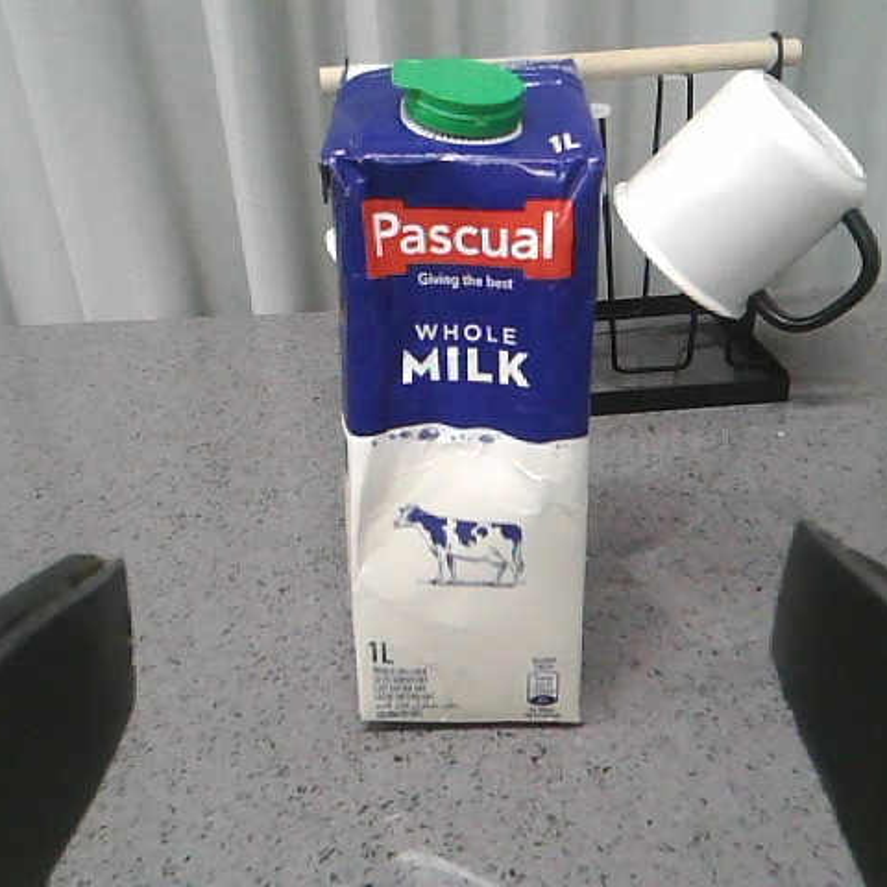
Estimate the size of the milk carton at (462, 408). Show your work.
True size ≈ 20.7 cm
Edge pixels: (462, 61), (462, 721)
Size in pixels = 721 − 61 = 660 px
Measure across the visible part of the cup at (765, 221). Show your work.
True size ≈ 11.8 cm
Edge pixels: (680, 130), (848, 309)
Size in pixels = √((848 − 680)² + (309 − 130)²) = 245 px
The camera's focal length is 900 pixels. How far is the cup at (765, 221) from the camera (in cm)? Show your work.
Depth = focal length × true size ÷ size in pixels = 900 × 11.8 ÷ 245 = 43.3 cm
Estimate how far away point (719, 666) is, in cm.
32.8
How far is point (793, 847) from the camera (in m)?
0.264
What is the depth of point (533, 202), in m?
0.226
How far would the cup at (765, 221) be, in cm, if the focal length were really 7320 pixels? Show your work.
Depth = focal length × true size ÷ size in pixels = 7320 × 11.8 ÷ 245 = 352.6 cm
